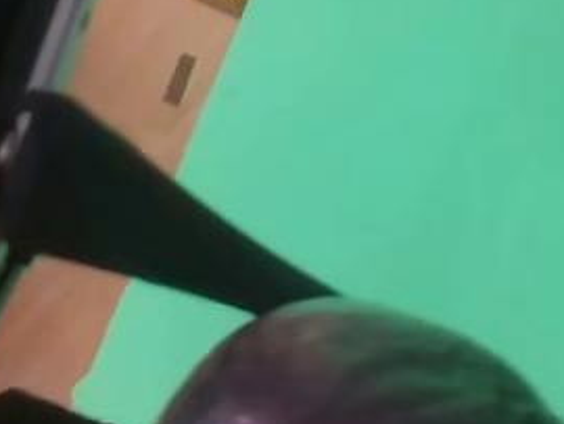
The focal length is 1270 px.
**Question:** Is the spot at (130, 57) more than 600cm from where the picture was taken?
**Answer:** No

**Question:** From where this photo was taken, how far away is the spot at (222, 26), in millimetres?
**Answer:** 2120mm or so.

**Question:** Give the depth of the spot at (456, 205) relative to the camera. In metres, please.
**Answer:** It's roughly 0.523m from the lens.

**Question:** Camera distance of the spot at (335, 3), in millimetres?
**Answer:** 667mm or so.

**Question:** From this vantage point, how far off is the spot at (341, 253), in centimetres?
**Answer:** Depth: 58.4cm.

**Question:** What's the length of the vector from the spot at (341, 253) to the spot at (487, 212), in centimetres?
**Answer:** I get 9.9cm.

